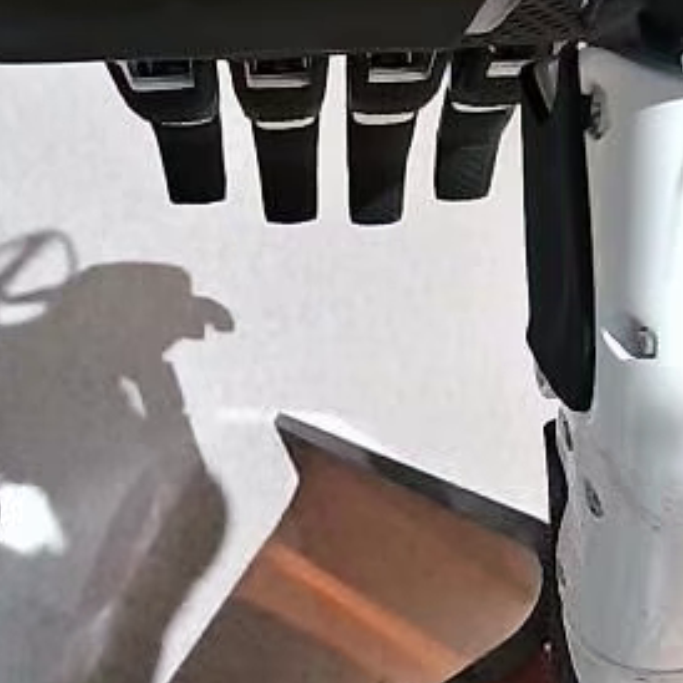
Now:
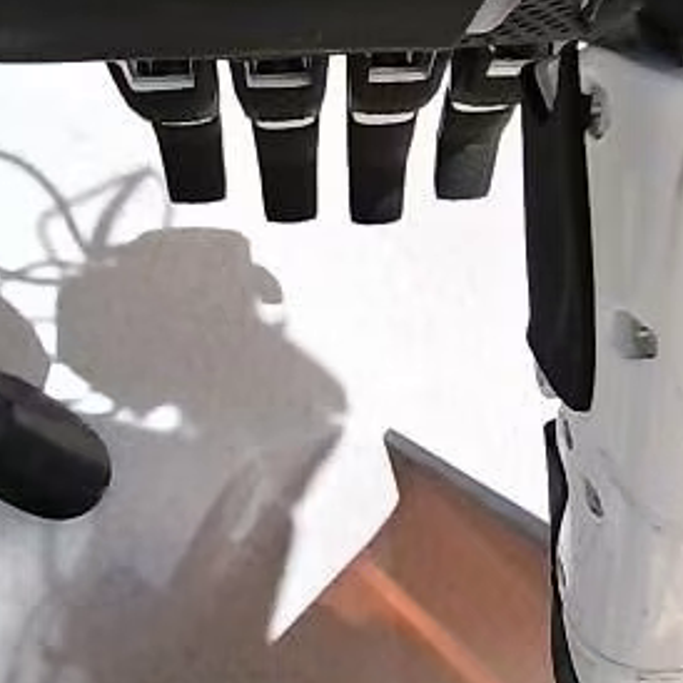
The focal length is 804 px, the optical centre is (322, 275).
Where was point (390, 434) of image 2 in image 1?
[278, 419]
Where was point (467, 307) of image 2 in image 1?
[335, 284]
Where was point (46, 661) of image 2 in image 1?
out of view
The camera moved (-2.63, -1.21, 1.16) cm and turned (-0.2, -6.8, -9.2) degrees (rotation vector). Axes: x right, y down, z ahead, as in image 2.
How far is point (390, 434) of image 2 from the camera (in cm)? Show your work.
In image 1: (278, 419)
Lens distortion: small
With the camera's turn undone = (278, 419) rotated by (0.2, 6.8, 9.2) degrees = (351, 415)
Shift in x = 351 - 390 = -39 px
Pixels from centre = 351 - 322 = 29 px
Depth = (focal length * move right - pixels from centre * move ahead) / shift = (804 * (-2.63) - 29 * 1.16) / (-39) = (-2114.52 - 33.64) / (-39) = -2148.16 / (-39) = 55.1 cm
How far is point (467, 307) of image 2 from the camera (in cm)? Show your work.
In image 1: (335, 284)
Lens distortion: small
With the camera's turn undone = (335, 284) rotated by (0.2, 6.8, 9.2) degrees = (429, 291)
Shift in x = 429 - 467 = -38 px
Pixels from centre = 429 - 322 = 107 px
Depth = (focal length * move right - pixels from centre * move ahead) / shift = (804 * (-2.63) - 107 * 1.16) / (-38) = (-2114.52 - 124.12) / (-38) = -2238.64 / (-38) = 58.9 cm
